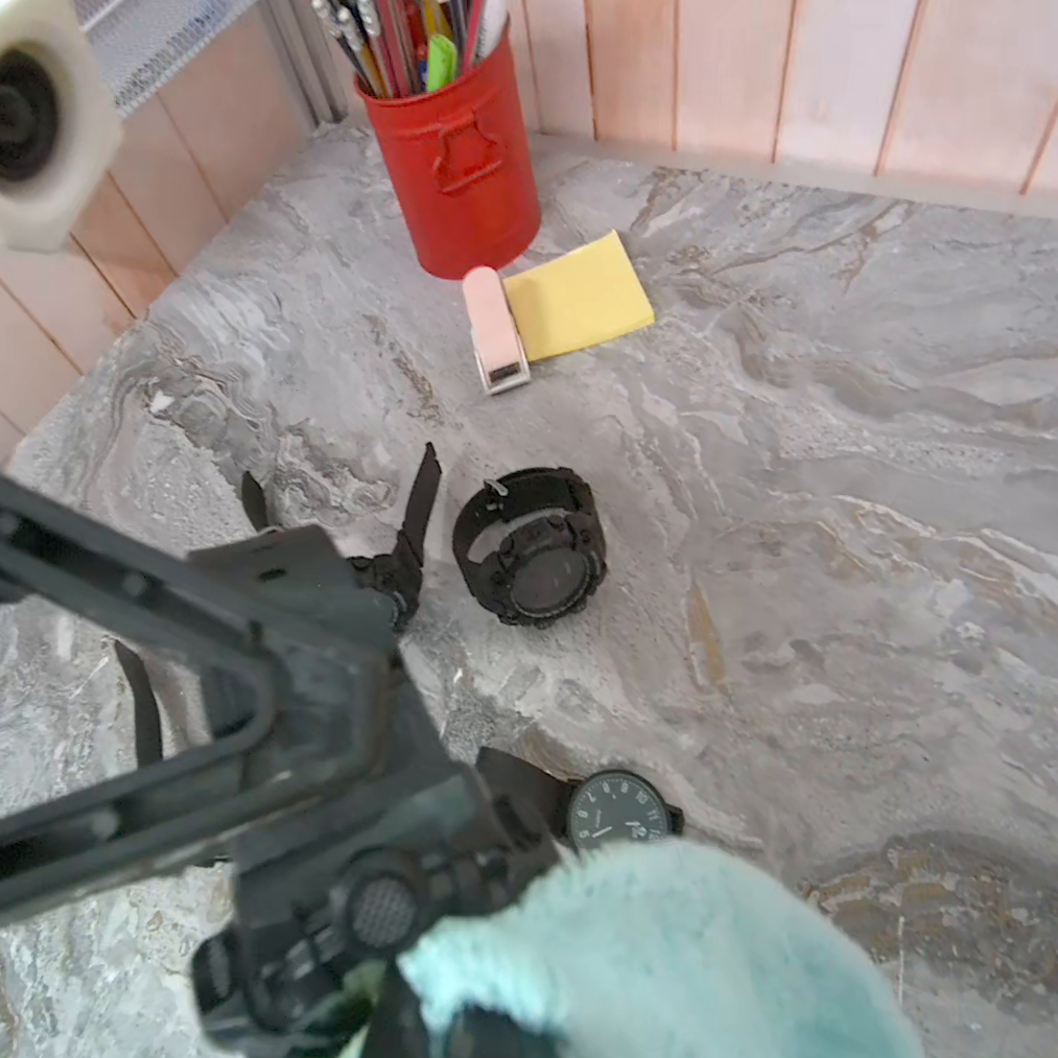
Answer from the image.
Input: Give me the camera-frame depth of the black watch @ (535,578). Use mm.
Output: The camera is 317 mm from the black watch @ (535,578).
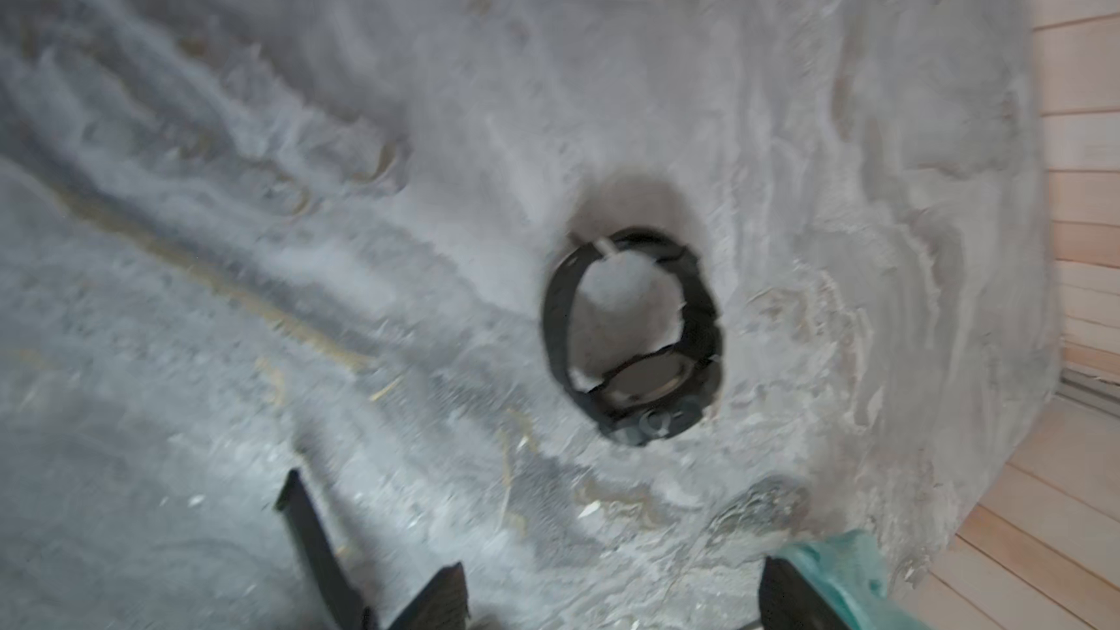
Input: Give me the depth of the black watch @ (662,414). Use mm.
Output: The camera is 161 mm from the black watch @ (662,414).
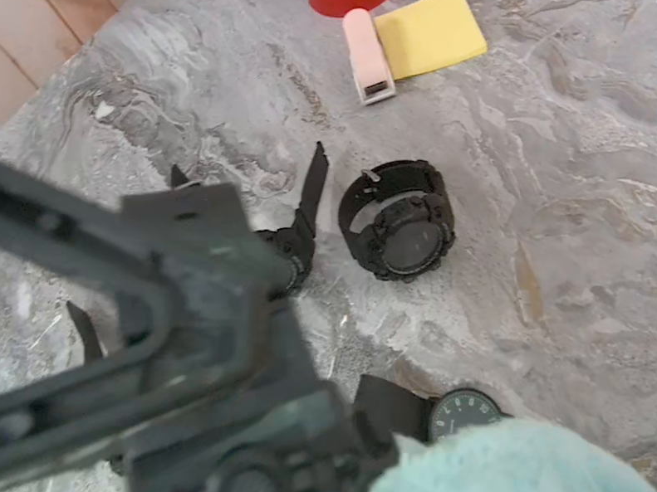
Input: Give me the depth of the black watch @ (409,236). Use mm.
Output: The camera is 330 mm from the black watch @ (409,236).
